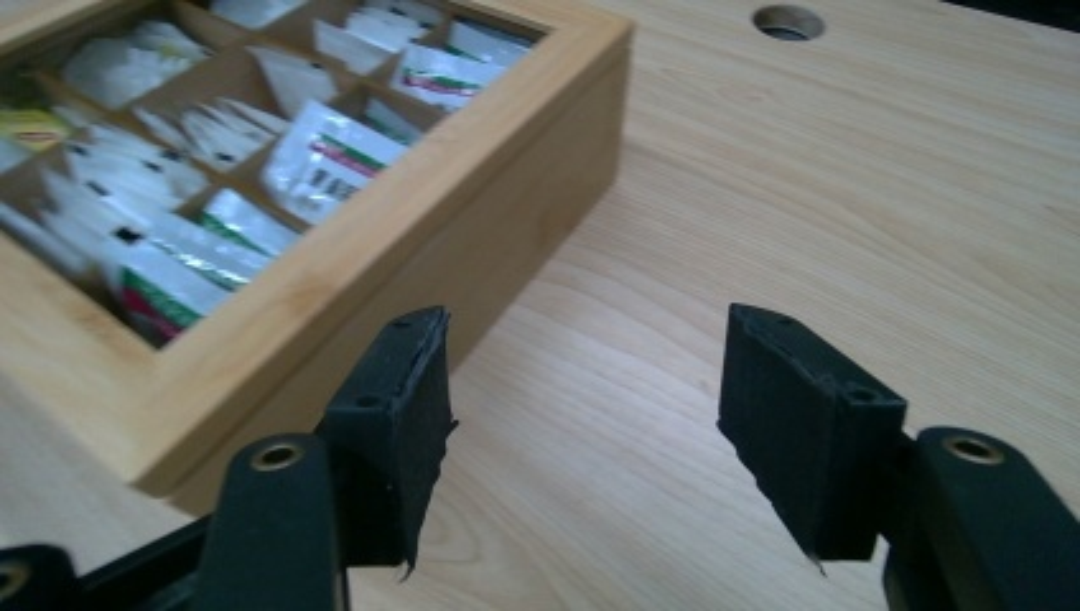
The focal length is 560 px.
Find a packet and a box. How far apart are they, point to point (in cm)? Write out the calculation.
Packet: at (235, 217), depth ≈ 18.4 cm
Box: at (444, 235), depth ≈ 17.8 cm
Offset in the image plane ≈ 7.1 cm
Depth offset = 18.4 - 17.8 = 0.6 cm
Straight-line distance = √(offset in the image plane² + depth offset²) = √(7.1² + 0.6²) = 7.1 cm
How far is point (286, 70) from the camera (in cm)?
24.2
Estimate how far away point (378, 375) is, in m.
0.078
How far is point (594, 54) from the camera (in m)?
0.212
